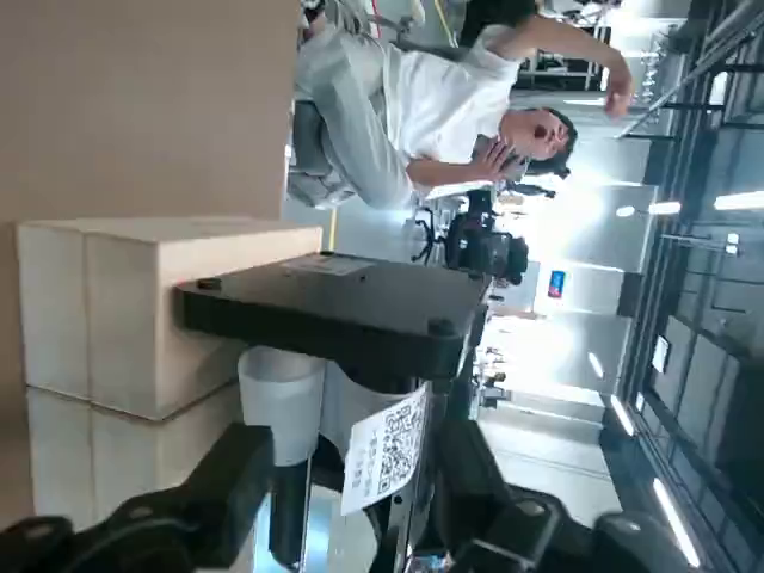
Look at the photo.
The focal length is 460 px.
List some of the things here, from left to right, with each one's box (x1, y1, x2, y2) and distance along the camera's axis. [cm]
beige cardboard box: [18, 217, 321, 420]; 24.8 cm
beige cardboard box: [27, 384, 242, 530]; 26.9 cm
black rectangular device: [175, 252, 491, 380]; 22.6 cm
white QR code tag: [340, 384, 427, 516]; 21.1 cm

